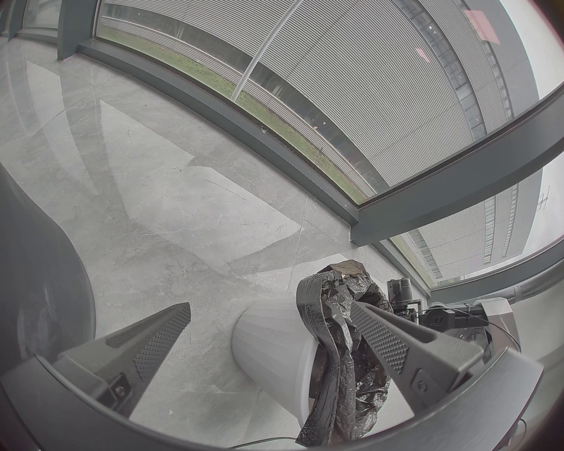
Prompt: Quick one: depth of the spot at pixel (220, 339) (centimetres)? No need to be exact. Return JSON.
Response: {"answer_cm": 29}

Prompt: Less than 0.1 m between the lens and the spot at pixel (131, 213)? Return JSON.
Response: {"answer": false}

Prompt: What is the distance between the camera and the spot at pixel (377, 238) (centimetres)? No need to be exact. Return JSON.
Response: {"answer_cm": 63}

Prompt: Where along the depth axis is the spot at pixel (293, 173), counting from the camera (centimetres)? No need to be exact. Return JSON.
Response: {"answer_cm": 57}

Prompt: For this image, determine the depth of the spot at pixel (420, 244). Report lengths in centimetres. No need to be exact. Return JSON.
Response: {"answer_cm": 83}

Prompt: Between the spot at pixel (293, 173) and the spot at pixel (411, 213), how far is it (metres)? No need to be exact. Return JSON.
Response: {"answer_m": 0.44}

